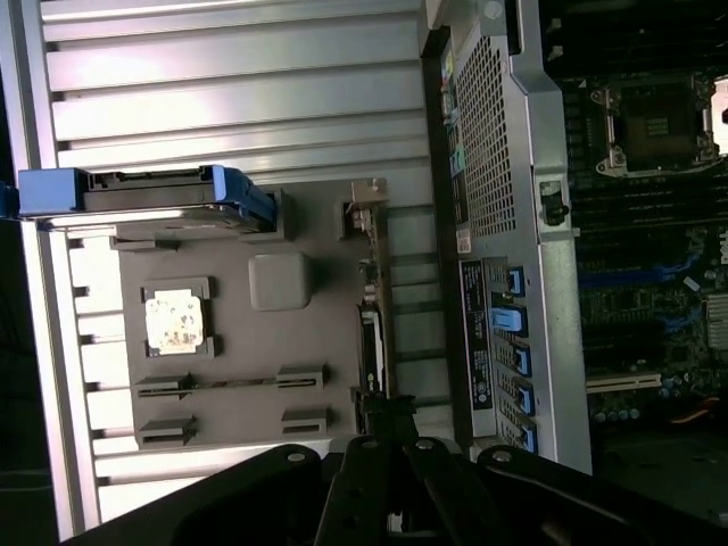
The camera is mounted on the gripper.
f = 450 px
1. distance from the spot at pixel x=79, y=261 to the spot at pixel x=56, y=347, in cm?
That's roughly 7.5 cm.
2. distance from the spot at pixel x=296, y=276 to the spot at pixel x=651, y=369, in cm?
That's roughly 30.5 cm.
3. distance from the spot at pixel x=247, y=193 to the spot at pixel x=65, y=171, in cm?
That's roughly 8.4 cm.
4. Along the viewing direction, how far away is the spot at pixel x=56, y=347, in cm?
That's 36.8 cm.
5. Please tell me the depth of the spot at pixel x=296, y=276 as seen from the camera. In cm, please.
It's about 22.3 cm away.
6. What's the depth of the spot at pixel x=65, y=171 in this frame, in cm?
I'd say 20.7 cm.
